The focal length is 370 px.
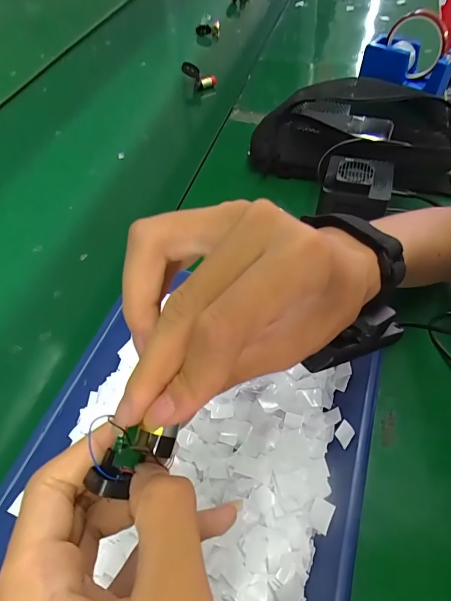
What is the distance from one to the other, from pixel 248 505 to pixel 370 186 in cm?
35.0

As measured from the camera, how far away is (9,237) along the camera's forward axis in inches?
18.19

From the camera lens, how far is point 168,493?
0.121 metres

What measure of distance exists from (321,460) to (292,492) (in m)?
0.037

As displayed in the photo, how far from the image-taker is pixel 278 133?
1.628ft

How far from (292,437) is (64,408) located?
0.189 m

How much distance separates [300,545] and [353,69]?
0.857 m

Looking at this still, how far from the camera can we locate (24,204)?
0.496 metres

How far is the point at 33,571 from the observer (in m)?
0.107

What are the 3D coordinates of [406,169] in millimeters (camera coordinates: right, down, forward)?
(238, -172, 481)

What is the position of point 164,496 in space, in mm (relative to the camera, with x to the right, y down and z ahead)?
(-20, 64, 120)

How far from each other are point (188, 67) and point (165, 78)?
81 millimetres

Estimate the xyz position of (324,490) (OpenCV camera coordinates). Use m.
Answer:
(0.074, 0.141, 0.272)

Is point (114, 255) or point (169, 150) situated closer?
point (114, 255)

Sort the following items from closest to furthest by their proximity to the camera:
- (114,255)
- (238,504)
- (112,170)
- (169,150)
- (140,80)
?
(238,504)
(114,255)
(112,170)
(140,80)
(169,150)

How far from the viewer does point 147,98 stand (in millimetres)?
722

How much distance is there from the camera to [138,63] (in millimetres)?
724

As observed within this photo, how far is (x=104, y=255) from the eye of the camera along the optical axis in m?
0.455

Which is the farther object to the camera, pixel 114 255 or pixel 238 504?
pixel 114 255

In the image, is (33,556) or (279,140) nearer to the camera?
(33,556)

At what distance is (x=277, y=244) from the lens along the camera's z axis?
0.132 metres

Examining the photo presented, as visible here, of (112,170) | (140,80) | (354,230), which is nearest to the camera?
(354,230)

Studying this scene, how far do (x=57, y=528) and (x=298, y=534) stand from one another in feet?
0.647
